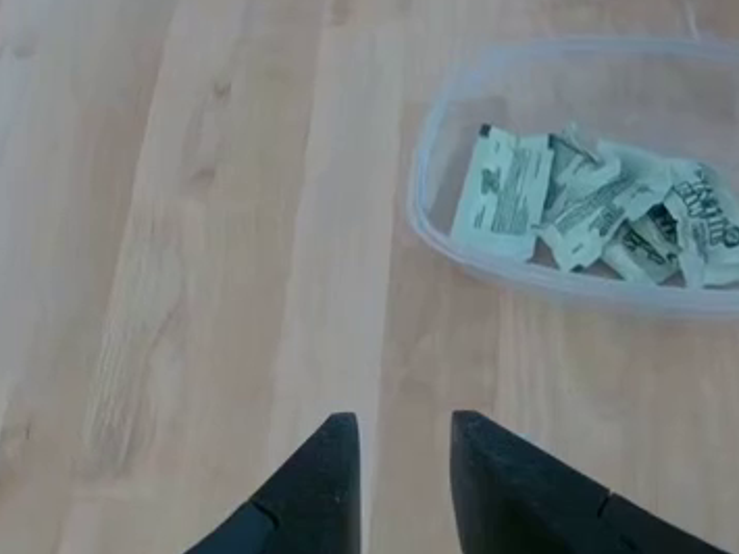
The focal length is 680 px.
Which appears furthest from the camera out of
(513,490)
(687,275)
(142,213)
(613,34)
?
(142,213)

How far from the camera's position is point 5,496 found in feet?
0.966

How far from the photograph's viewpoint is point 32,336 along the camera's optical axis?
0.324m

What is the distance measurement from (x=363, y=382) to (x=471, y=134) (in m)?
0.121

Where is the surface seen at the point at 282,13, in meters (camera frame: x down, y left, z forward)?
(-0.139, 0.047, 0.363)

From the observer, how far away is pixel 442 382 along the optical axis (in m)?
0.267

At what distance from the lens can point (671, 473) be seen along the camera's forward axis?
0.236 m

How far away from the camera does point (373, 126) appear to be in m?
0.321

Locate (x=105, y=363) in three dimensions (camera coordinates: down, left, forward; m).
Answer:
(0.041, 0.124, 0.308)

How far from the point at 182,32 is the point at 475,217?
20.9 centimetres

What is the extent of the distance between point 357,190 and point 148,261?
107 millimetres

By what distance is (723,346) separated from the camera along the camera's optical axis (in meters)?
0.248

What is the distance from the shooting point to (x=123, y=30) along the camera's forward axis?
38.9 centimetres

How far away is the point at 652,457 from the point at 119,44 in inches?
13.59

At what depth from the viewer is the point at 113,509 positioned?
0.918ft

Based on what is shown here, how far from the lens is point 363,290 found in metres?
0.291

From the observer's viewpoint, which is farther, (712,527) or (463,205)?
(463,205)

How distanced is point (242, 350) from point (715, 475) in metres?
0.188

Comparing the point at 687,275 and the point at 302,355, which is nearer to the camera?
the point at 687,275

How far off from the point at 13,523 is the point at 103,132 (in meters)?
0.204

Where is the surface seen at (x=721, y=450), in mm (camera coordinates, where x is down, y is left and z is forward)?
(60, -121, 235)

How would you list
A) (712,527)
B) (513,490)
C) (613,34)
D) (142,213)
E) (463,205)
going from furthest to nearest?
1. (142,213)
2. (613,34)
3. (463,205)
4. (712,527)
5. (513,490)

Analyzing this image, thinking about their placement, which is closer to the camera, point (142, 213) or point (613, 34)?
point (613, 34)
